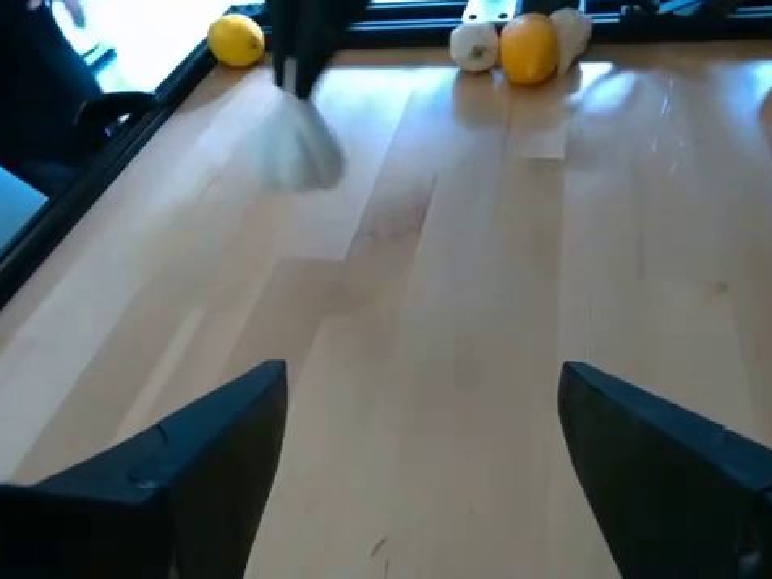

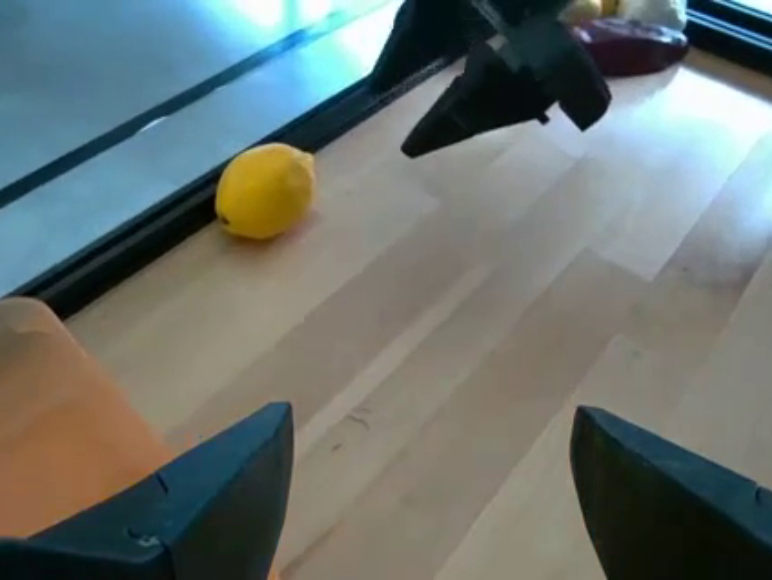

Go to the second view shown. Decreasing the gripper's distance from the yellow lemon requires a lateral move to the left.
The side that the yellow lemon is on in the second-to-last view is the right.
